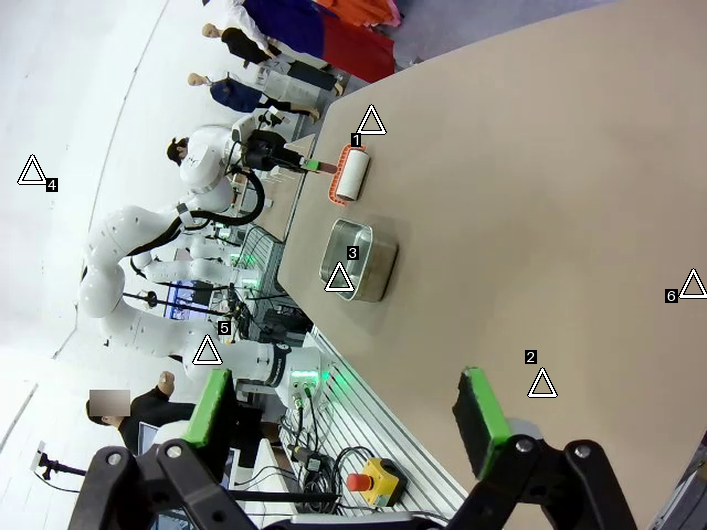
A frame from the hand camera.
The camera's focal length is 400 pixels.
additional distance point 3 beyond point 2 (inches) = 17.1
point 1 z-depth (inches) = 34.5
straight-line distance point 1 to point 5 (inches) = 27.5
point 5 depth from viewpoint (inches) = 38.4
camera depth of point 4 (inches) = 136.7
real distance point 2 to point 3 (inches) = 19.5
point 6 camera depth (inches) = 9.4
